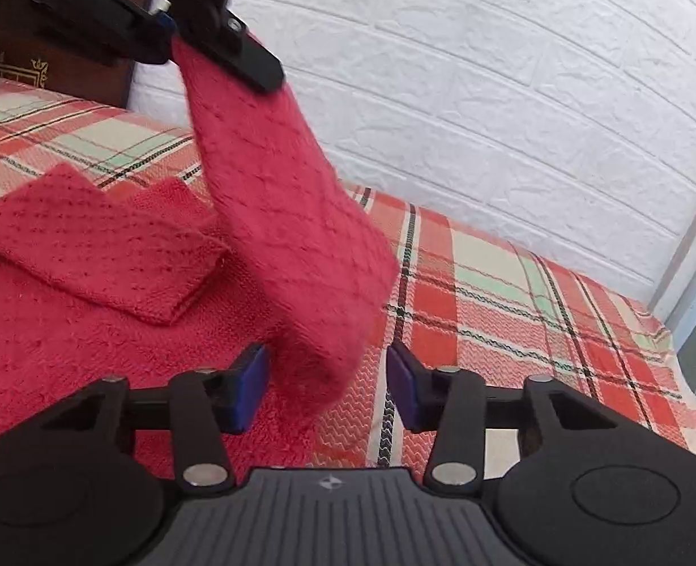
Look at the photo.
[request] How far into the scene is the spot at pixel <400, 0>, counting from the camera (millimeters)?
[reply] I'd say 409 millimeters.
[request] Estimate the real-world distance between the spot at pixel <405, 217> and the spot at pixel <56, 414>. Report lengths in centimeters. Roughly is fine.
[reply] Roughly 38 centimeters in a straight line.
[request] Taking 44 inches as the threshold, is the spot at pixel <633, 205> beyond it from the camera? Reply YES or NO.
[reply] NO.
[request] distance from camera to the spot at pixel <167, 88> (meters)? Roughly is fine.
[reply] The depth is 0.50 meters.
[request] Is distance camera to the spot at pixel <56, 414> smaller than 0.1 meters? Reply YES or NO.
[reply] YES.
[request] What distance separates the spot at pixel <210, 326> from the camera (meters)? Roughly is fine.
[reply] The camera is 0.21 meters from the spot at pixel <210, 326>.
